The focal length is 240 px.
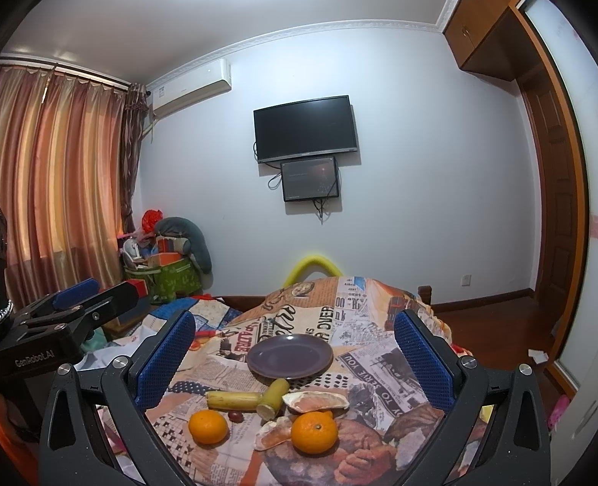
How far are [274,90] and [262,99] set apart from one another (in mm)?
120

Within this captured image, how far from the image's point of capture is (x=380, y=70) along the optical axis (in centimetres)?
141.2

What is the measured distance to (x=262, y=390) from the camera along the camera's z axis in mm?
393

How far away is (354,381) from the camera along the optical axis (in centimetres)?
39.7

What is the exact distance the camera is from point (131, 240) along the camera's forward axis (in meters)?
1.721

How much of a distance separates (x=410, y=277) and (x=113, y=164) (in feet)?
9.025

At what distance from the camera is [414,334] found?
0.291 ft

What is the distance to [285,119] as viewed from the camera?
61.62 inches

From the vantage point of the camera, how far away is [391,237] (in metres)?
1.638

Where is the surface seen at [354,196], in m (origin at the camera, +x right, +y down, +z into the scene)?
(0.398, -0.335, 1.641)

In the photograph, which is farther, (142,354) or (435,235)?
(435,235)

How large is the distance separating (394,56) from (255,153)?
144.1 cm

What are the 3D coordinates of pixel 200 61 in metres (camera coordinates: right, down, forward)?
(-0.943, -1.767, 1.636)

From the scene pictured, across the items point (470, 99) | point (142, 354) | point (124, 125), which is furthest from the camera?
point (124, 125)

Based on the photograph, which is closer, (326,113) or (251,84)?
(326,113)

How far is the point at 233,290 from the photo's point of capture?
194.8 centimetres

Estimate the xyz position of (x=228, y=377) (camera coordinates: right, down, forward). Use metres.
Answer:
(-0.149, 0.285, 0.426)

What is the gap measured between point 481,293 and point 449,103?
159.7cm

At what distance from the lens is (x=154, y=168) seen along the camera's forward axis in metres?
1.934

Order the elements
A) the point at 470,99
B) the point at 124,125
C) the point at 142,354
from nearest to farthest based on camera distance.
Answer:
the point at 142,354
the point at 470,99
the point at 124,125

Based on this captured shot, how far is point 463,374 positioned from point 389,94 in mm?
1926

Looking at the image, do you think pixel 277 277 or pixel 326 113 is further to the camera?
pixel 277 277

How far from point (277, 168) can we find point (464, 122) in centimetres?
157.0
